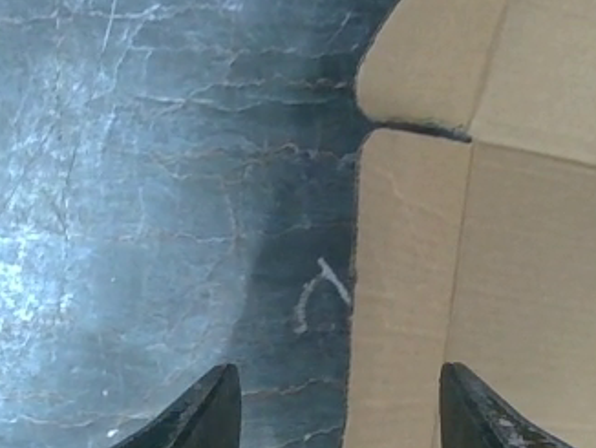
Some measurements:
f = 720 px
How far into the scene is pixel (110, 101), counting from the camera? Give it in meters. Around 0.205 m.
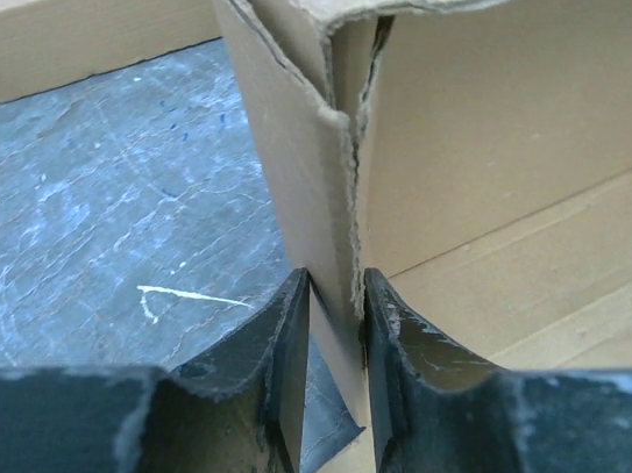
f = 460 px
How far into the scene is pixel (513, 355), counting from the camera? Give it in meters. Around 0.225 m.
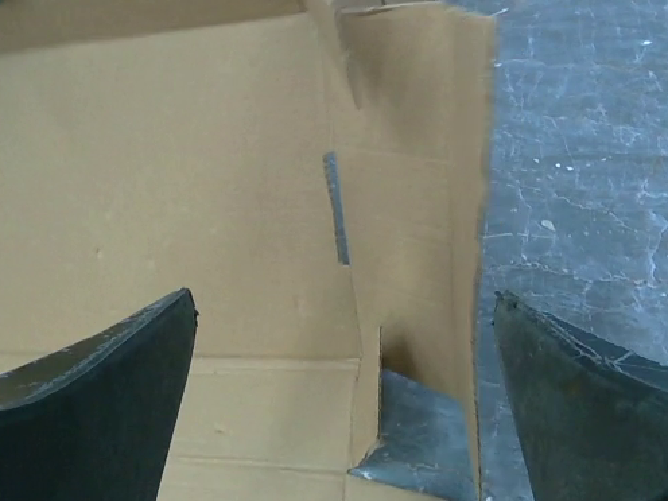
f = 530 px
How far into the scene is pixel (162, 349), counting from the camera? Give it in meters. Around 0.124 m.
